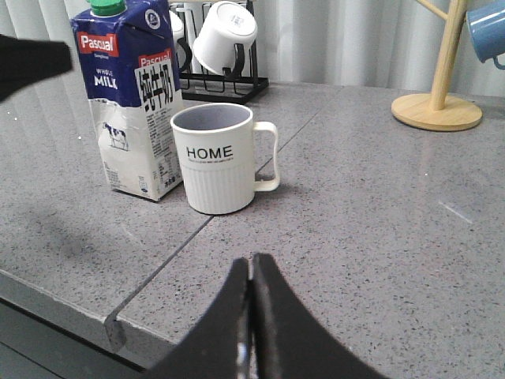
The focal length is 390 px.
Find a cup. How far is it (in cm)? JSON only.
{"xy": [213, 133], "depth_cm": 35.5}
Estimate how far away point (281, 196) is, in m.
0.430
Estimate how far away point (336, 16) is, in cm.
74.0
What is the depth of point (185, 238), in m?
0.374
